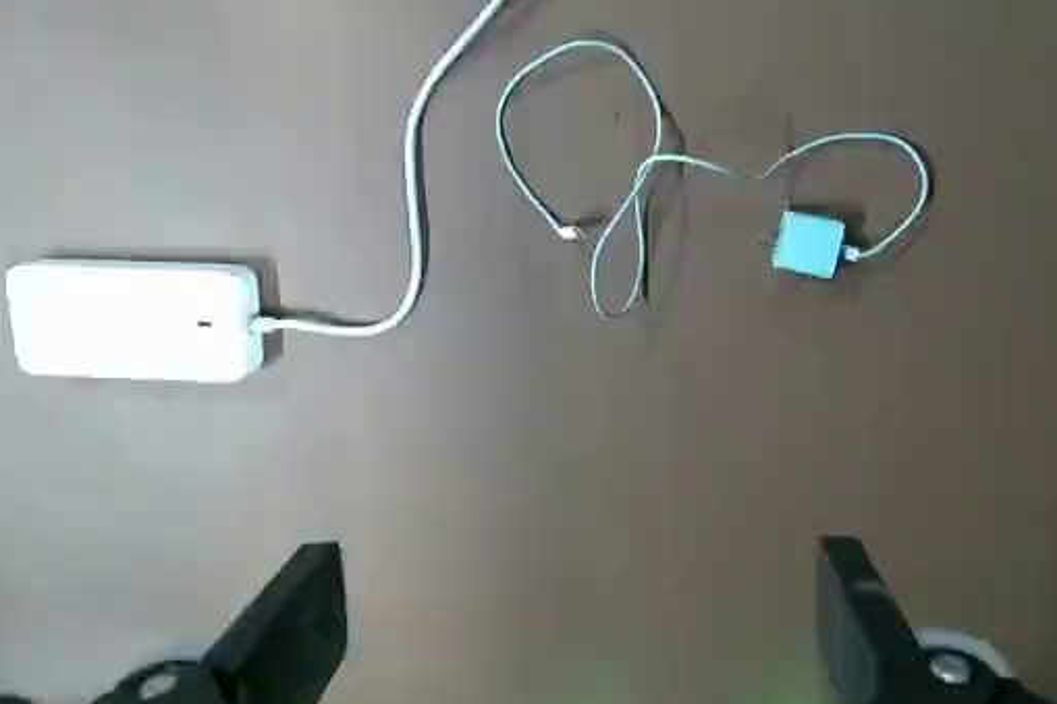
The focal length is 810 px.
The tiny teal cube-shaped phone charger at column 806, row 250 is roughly 4.8 centimeters across.
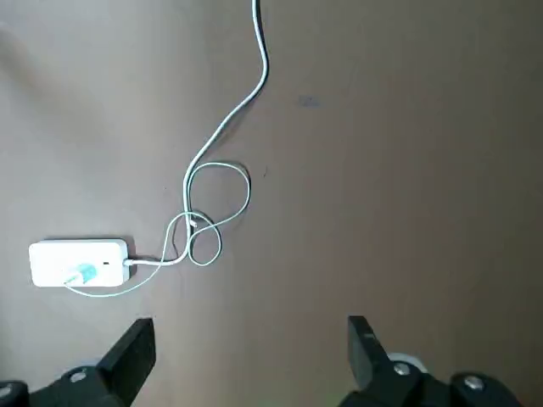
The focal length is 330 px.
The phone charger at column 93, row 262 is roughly 8.9 centimeters across.
